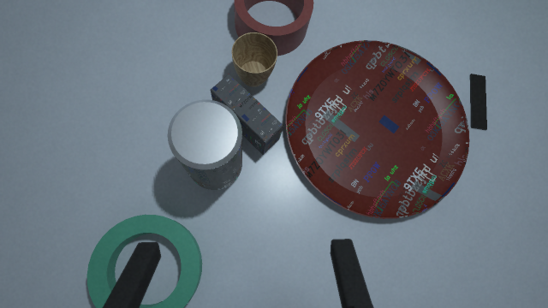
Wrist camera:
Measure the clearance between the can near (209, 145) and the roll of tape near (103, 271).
About 48mm
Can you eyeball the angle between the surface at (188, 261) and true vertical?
About 90 degrees
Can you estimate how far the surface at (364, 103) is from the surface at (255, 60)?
About 155mm
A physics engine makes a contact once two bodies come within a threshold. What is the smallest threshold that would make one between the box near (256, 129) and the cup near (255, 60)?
About 13mm
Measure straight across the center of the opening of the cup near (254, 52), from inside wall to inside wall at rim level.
About 51mm
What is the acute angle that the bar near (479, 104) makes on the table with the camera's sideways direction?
About 82 degrees
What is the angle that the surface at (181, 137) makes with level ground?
About 0 degrees
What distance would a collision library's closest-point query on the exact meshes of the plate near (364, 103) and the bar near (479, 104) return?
About 21mm
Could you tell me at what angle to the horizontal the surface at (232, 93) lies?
About 0 degrees
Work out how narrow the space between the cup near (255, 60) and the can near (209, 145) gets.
About 69mm
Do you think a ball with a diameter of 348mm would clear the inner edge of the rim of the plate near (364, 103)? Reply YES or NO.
NO
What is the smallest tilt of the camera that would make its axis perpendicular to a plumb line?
About 74 degrees
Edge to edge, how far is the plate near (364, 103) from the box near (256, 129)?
About 8mm
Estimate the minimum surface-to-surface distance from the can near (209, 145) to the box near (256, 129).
About 16mm
